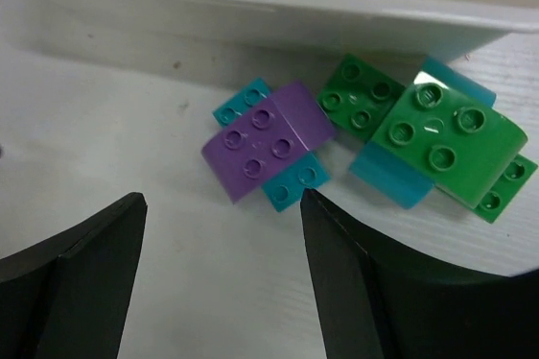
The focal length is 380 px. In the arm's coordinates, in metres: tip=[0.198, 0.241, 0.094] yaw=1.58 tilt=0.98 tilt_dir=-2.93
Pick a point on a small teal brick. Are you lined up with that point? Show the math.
Small teal brick: pixel (284, 189)
Going straight down, the gripper lands at: (244, 194)
Gap right in the image ≈ 0.016 m
Gap up in the image ≈ 0.002 m
Image right, in the arm's axes = (cos(yaw), sin(yaw)) = (cos(1.58), sin(1.58)) = (-0.009, 1.000)
Image up, in the arm's axes = (-sin(yaw), cos(yaw)) = (-1.000, -0.009)
Move = gap right × image right + gap up × image up = 0.016 × (-0.009, 1.000) + 0.002 × (-1.000, -0.009) = (-0.002, 0.016) m
Goal = tip + move = (0.198, 0.241) + (-0.002, 0.016) = (0.196, 0.257) m
Length of the move = √((-0.002)² + 0.016²) = 0.016 m
Lined up (within 0.02 m)? 0.016 < 0.02, so yes
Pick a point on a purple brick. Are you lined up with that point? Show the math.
Purple brick: pixel (286, 127)
Going straight down, the gripper lands at: (244, 194)
Gap right in the image ≈ 0.020 m
Gap up in the image ≈ 0.030 m
Image right, in the arm's axes = (cos(yaw), sin(yaw)) = (cos(1.58), sin(1.58)) = (-0.009, 1.000)
Image up, in the arm's axes = (-sin(yaw), cos(yaw)) = (-1.000, -0.009)
Move = gap right × image right + gap up × image up = 0.020 × (-0.009, 1.000) + 0.030 × (-1.000, -0.009) = (-0.030, 0.020) m
Goal = tip + move = (0.198, 0.241) + (-0.030, 0.020) = (0.168, 0.261) m
Length of the move = √((-0.030)² + 0.020²) = 0.036 m
Lined up (within 0.02 m)? 0.036 ≥ 0.02, so no
